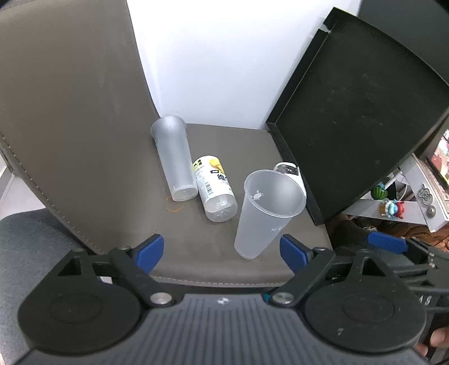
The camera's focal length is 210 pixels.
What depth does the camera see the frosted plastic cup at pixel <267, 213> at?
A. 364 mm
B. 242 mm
B
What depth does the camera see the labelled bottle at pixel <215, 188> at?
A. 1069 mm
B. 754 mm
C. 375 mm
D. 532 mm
C
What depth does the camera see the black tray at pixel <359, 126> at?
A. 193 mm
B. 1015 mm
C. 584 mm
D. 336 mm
D
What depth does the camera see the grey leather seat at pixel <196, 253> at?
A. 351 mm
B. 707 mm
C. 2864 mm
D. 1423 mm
A
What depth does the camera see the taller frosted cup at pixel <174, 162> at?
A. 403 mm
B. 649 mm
A
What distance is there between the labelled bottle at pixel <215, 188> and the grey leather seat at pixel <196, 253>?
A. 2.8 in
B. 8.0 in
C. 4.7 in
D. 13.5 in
C
